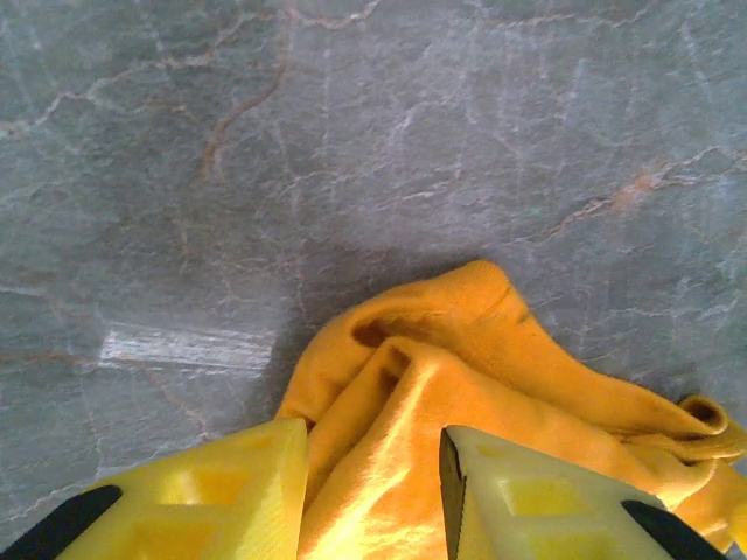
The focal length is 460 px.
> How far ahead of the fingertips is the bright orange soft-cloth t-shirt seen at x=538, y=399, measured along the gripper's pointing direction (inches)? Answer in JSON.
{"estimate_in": 2.1}
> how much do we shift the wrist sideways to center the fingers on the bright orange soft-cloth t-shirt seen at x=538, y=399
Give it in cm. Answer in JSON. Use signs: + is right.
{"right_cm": 5.5}
